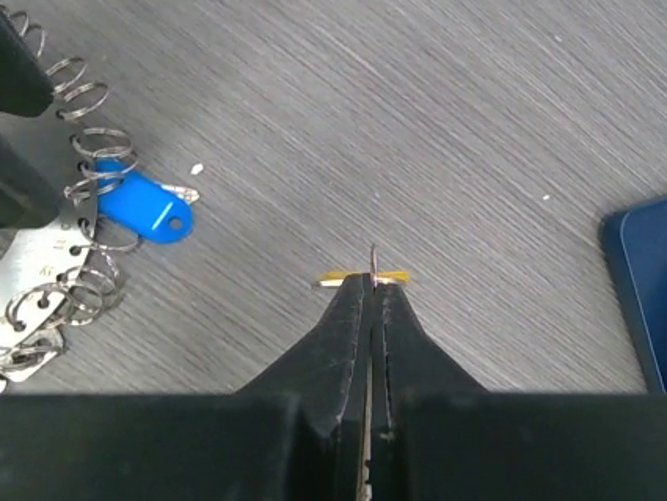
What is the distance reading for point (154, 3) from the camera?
27.5 centimetres

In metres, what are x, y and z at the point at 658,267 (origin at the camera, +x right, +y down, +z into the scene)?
(0.170, 0.009, 0.310)

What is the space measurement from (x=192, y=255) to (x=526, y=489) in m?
0.244

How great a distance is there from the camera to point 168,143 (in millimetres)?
269

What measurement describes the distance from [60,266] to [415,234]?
0.152 m

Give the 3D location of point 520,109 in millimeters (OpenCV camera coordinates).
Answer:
(97, -74, 311)

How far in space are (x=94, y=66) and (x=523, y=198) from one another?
0.682 ft

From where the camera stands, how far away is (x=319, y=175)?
0.925 ft

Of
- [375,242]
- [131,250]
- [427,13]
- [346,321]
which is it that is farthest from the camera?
[427,13]

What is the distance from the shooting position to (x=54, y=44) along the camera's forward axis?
26.3 cm

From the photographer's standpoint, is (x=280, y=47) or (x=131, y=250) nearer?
(x=131, y=250)

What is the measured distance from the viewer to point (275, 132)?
0.918 feet

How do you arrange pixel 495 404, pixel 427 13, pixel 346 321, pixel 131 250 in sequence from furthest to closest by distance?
1. pixel 427 13
2. pixel 131 250
3. pixel 346 321
4. pixel 495 404

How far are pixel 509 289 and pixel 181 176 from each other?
16.2 cm

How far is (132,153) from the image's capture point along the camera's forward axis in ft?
0.869

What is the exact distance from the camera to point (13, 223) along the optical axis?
0.593ft

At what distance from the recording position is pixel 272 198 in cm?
27.6

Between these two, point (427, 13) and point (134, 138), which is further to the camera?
point (427, 13)

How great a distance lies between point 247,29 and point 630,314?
234 millimetres

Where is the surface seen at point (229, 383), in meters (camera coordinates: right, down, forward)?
(-0.043, 0.055, 0.262)

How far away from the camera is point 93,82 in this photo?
265 mm

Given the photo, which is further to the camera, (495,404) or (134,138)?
(134,138)

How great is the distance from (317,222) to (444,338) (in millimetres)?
80
